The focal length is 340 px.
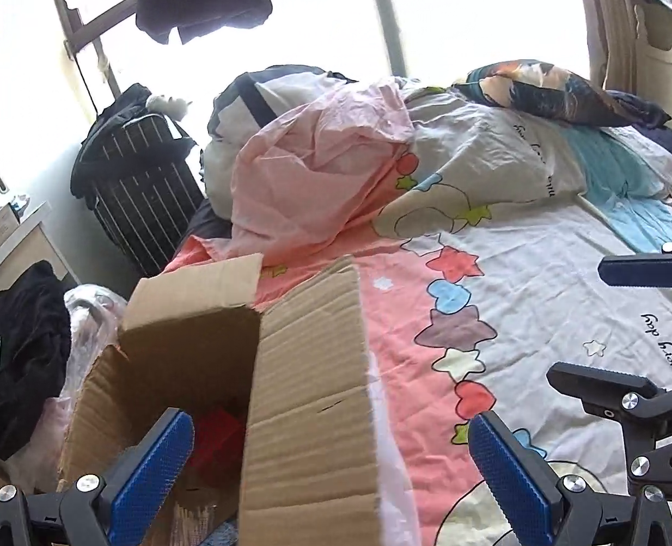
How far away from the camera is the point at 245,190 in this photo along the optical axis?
54.3 centimetres

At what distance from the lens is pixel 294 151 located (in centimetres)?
52.8

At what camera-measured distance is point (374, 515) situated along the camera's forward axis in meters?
0.10

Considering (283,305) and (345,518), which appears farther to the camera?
(283,305)

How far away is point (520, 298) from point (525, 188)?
0.26 m

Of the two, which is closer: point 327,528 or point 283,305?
point 327,528

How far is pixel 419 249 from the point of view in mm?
516

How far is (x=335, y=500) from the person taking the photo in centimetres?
10.8

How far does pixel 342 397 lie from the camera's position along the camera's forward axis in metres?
0.14

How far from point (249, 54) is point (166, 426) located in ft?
4.58

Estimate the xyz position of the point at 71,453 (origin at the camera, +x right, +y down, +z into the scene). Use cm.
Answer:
(-20.9, 13.2, 17.1)

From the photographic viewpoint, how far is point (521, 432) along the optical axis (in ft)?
0.86

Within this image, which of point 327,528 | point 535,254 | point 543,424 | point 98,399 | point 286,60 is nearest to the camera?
point 327,528

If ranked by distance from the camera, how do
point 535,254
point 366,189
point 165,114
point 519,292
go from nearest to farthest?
1. point 519,292
2. point 535,254
3. point 366,189
4. point 165,114

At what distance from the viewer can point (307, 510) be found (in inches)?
4.36

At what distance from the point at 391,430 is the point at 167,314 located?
0.24 m

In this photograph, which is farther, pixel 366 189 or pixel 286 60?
pixel 286 60

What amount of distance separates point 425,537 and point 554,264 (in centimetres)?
41.2

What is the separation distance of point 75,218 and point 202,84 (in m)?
0.73

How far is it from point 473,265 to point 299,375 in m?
0.37

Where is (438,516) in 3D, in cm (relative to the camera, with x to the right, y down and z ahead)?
(9.2, 20.8, 22.5)

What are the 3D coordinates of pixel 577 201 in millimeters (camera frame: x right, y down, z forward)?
(488, -163, 543)

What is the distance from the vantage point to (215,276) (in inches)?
11.49
